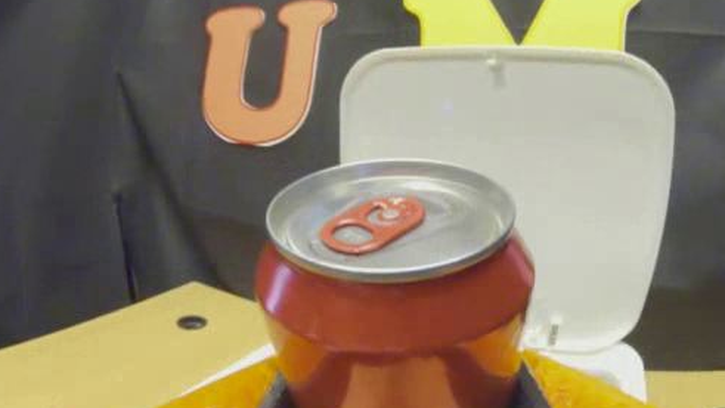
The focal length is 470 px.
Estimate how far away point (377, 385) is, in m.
0.085
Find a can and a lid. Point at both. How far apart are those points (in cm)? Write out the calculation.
Can: at (396, 275), depth ~ 8.3 cm
Lid: at (383, 219), depth ~ 10.0 cm
Offset in the image plane ~ 1.0 cm
Depth offset = 10.0 - 8.3 = 1.7 cm
Distance = sqrt(offset in the image plane**2 + depth offset**2) = sqrt(1.0**2 + 1.7**2) = 2.0 cm
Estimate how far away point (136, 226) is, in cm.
100.4
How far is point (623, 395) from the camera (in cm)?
9.9
